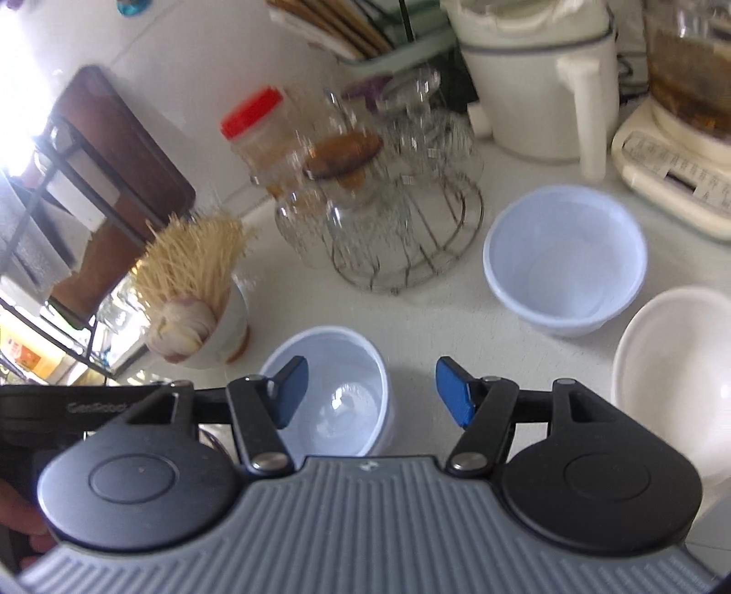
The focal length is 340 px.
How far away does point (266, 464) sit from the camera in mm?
54

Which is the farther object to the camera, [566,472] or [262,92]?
[262,92]

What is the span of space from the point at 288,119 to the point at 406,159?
191 mm

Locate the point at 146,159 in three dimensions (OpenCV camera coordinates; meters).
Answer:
(-0.308, -0.165, 0.367)

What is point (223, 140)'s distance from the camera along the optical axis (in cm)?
43.9

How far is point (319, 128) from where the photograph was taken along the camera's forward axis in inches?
11.24

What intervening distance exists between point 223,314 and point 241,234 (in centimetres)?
8.7

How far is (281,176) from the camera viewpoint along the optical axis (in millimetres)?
264

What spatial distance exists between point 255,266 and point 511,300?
0.341 meters

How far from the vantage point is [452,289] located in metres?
0.280

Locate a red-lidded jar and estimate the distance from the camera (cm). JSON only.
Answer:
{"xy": [256, 127], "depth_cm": 36.2}

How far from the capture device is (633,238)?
0.590 ft

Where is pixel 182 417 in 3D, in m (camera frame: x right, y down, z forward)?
(-0.045, 0.033, 0.066)

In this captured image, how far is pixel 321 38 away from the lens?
0.306m

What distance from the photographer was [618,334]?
0.625 feet

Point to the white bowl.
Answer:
(676,365)

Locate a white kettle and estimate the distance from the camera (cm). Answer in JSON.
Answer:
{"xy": [535, 78], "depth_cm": 23.2}

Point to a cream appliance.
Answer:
(676, 169)

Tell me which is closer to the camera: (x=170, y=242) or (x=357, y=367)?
(x=357, y=367)

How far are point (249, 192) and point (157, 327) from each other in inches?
12.05

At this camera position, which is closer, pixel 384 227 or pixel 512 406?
pixel 512 406
